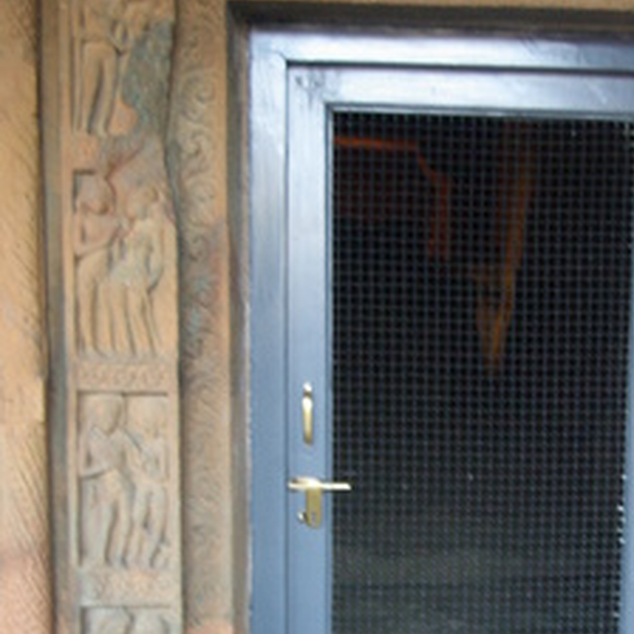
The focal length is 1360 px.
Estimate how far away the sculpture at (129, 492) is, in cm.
263.9
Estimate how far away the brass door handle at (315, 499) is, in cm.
298.8
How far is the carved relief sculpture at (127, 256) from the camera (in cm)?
257.9
